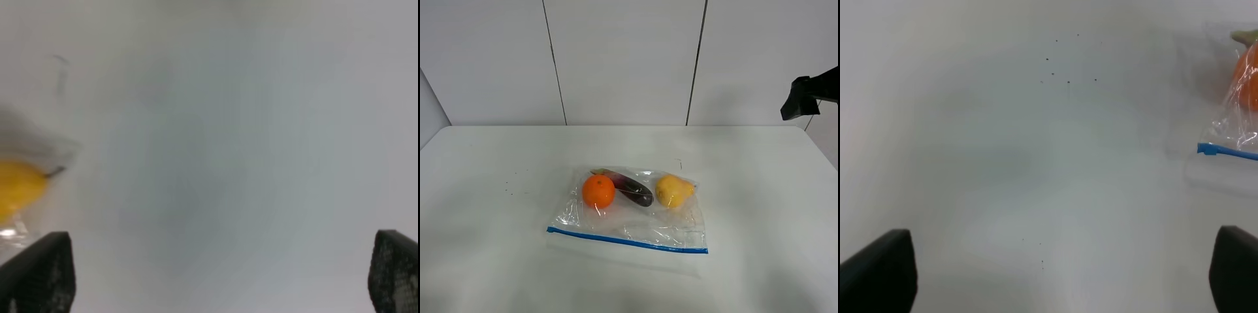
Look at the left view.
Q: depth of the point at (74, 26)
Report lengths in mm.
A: Approximately 428 mm
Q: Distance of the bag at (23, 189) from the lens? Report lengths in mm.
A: Approximately 359 mm
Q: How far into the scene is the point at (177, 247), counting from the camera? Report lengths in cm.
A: Approximately 38.7 cm
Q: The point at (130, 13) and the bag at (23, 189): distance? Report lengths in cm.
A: Approximately 21.7 cm
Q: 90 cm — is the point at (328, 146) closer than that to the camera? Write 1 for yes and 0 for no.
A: 1
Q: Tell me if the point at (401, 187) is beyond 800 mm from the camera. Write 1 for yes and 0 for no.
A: 0
